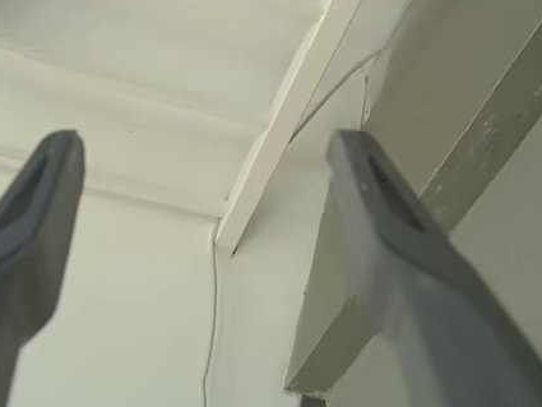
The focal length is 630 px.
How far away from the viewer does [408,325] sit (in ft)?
0.272

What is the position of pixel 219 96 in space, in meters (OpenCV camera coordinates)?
(-0.091, -0.194, 1.123)

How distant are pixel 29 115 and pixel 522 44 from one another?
717mm

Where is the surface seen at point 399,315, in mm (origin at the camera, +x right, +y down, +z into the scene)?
(16, 14, 86)

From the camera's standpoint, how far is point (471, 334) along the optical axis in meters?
0.076

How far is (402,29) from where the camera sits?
3.202 feet

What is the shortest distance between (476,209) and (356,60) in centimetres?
35.8

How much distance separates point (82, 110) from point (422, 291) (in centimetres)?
98.4

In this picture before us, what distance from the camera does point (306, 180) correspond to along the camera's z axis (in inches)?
44.47

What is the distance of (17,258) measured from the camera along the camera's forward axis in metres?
0.079

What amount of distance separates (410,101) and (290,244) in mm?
343

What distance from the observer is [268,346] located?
3.613 ft

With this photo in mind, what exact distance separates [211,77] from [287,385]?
541 millimetres

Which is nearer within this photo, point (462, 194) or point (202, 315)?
point (462, 194)

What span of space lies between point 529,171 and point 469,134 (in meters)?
0.076

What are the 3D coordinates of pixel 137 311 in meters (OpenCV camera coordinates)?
(-0.217, 0.174, 1.024)

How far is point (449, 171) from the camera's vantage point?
0.814 m

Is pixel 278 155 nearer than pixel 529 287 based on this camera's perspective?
No

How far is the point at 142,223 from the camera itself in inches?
40.55

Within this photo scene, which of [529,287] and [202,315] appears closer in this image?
[529,287]

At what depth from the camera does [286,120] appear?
90.3 cm
